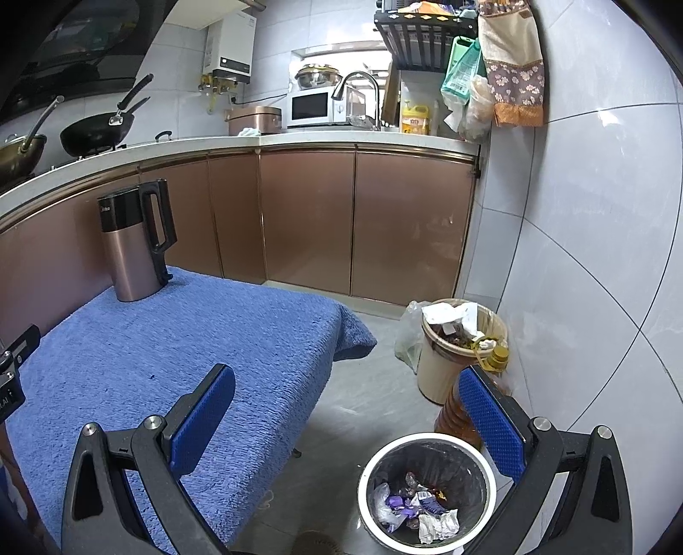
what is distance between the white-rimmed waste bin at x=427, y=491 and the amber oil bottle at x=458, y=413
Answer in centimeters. Around 21.4 cm, point to point.
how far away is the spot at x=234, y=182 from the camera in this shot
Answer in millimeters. The camera is 918 mm from the spot at x=234, y=182.
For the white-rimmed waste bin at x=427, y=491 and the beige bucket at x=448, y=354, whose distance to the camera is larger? The farther one is the beige bucket.
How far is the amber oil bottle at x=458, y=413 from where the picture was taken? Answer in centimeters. That's 56.8 cm.
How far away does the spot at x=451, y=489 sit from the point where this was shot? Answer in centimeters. Maybe 40.6 cm.
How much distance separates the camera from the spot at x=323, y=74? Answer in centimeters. Estimated at 118.6 cm.
